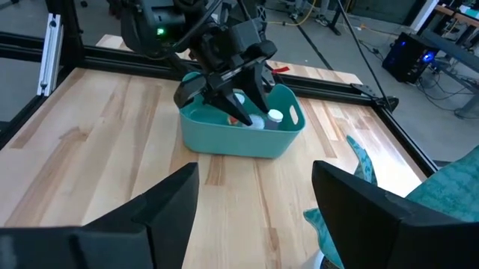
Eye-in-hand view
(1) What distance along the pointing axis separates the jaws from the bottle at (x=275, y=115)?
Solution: 309 mm or so.
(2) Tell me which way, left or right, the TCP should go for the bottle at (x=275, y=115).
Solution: Confirmed: right.
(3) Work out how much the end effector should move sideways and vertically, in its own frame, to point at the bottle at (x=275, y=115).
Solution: You'd move 52 mm right and 65 mm down.
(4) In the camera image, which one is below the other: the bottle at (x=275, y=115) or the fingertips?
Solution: In the camera image, the fingertips are below the bottle at (x=275, y=115).
